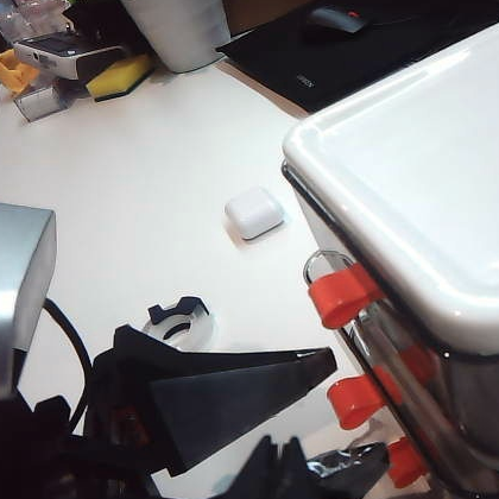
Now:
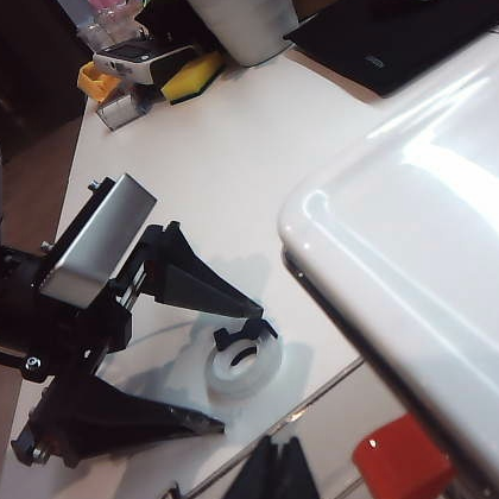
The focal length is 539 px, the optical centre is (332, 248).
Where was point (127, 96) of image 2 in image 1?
[49, 89]
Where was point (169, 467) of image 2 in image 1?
hidden
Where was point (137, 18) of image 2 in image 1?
[64, 13]
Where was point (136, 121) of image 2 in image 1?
[56, 114]
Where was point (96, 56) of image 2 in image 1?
[18, 45]
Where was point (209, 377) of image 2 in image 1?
hidden
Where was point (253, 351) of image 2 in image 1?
[186, 326]
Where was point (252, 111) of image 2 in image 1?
[182, 114]
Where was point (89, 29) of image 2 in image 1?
[7, 17]
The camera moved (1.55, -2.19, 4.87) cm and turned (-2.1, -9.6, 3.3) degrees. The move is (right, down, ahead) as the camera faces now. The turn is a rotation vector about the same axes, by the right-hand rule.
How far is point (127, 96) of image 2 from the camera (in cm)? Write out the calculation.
Same point in image 1: (49, 89)
Lens distortion: small
With the camera's turn undone = (49, 89) rotated by (2.1, 9.6, -3.3) degrees = (145, 92)
Shift in x = 145 - 127 = 18 px
Pixels from centre = 145 - 332 = -187 px
Depth = (focal length * move right - pixels from centre * move ahead) / shift = (539 * 1.55 - (-187) * 4.87) / 18 = (835.45 - (-910.69)) / 18 = 1746.14 / 18 = 97.0 cm
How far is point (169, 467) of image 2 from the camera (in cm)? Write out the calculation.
Same point in image 1: hidden, so can't triangulate
Estimated depth: about 31.3 cm
